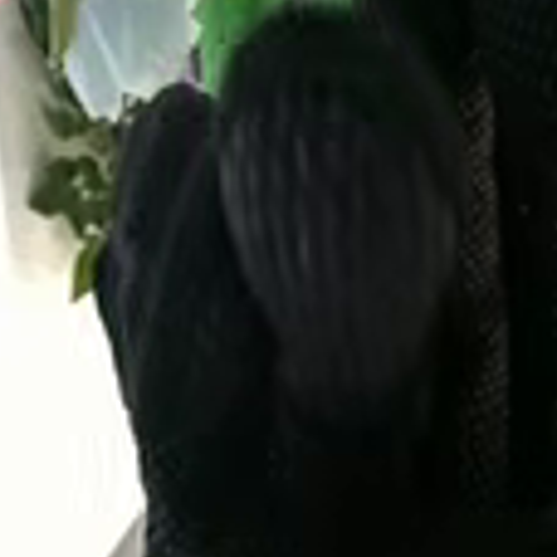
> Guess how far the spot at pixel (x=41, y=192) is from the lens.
3321 millimetres
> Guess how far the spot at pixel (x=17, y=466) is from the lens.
3450 millimetres
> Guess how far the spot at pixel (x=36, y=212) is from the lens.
3302 millimetres
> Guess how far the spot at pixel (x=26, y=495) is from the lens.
3485 millimetres
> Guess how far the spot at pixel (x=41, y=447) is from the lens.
3450 millimetres
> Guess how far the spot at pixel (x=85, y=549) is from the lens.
3609 millimetres
